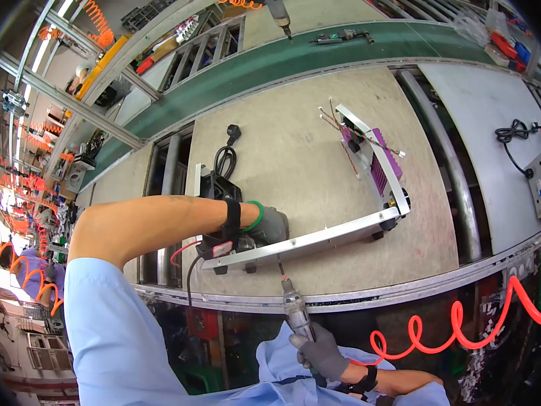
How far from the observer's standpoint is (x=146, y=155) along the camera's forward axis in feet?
2.594

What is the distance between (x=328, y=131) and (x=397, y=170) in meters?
0.262

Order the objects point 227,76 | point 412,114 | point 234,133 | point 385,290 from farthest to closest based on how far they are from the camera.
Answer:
point 227,76 > point 234,133 > point 412,114 > point 385,290

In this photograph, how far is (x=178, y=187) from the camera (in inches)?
30.19

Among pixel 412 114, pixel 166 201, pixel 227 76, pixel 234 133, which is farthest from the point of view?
pixel 227 76

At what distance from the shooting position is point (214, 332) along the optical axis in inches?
32.57

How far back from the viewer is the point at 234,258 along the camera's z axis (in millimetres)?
321

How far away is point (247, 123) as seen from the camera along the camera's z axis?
23.22 inches

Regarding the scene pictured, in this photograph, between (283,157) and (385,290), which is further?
(283,157)

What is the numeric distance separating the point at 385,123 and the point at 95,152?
1781 mm

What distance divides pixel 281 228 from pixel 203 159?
38.1 centimetres

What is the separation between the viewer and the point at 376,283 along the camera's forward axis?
0.353 meters

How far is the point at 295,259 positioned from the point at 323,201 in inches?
5.50

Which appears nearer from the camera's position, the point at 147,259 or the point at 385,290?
the point at 385,290

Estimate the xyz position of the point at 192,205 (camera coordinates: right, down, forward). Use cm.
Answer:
(-10.0, 0.3, 25.3)

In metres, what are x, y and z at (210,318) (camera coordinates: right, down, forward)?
(-0.280, 0.539, 0.833)

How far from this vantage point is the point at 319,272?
0.404 m

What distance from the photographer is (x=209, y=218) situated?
0.274 metres

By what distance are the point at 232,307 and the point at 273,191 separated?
299mm

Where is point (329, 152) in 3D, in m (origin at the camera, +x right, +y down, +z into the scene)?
(0.140, -0.120, 0.470)

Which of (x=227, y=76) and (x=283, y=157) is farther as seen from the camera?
(x=227, y=76)

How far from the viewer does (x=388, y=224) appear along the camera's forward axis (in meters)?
0.250

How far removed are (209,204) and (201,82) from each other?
2.661 feet
